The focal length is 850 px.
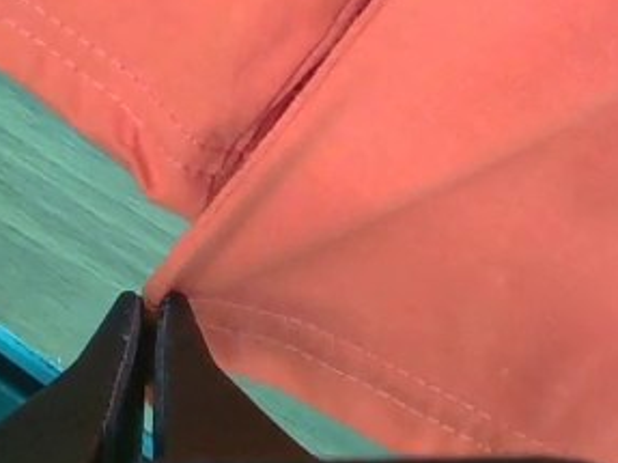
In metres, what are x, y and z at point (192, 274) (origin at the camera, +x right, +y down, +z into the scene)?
(-0.023, 0.008, 0.163)

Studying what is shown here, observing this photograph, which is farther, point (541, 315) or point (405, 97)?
point (541, 315)

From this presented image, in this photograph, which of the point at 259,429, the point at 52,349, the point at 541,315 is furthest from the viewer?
the point at 52,349

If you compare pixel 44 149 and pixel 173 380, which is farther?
pixel 44 149

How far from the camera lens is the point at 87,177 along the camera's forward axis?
0.189 meters

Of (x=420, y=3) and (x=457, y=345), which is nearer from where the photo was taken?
(x=420, y=3)

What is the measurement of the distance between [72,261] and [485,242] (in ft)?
0.314

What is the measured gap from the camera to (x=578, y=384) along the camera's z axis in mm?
179

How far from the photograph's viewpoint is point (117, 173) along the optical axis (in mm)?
187

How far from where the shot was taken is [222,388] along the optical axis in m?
0.100

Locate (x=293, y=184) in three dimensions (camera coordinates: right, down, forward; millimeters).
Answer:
(-3, -9, 157)

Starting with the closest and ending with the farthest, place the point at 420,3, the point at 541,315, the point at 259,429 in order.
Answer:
the point at 259,429 < the point at 420,3 < the point at 541,315

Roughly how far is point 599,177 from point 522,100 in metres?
0.022

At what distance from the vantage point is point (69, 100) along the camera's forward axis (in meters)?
0.169

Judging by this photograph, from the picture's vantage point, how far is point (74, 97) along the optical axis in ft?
0.553

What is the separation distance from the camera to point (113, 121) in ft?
0.551

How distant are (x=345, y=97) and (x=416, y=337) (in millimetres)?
54

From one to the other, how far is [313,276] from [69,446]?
94mm

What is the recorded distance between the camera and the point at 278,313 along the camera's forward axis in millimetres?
174

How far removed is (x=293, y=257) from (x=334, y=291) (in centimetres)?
1.3

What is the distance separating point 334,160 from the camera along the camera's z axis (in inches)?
6.16

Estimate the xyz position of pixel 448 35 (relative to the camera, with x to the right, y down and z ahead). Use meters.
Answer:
(0.024, -0.034, 0.150)

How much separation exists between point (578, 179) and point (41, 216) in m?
0.117
